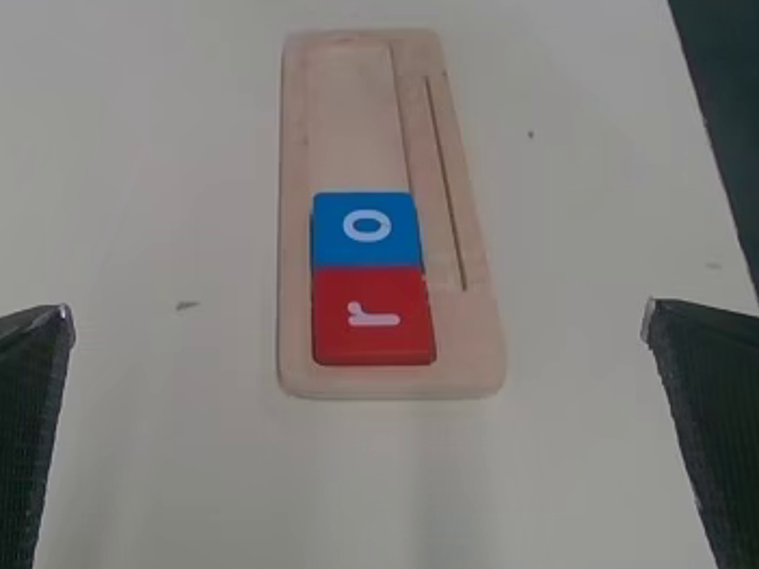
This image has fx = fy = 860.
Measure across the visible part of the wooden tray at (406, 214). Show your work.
True size ≈ 6.1 cm
Endpoints: (280, 214), (476, 214)
Size in the image = 476 - 280 = 196 px
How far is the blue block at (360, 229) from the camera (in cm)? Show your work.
True size ≈ 3.1 cm
Endpoints: (311, 230), (417, 228)
Size in the image = sqrt((417 - 311)^2 + (230 - 228)^2) = 106 px
Distance = focal length * true size / size in the image = 860 * 3.1 / 106 = 25.2 cm
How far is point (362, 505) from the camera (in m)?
0.203
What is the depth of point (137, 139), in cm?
29.7
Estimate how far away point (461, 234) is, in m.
0.260
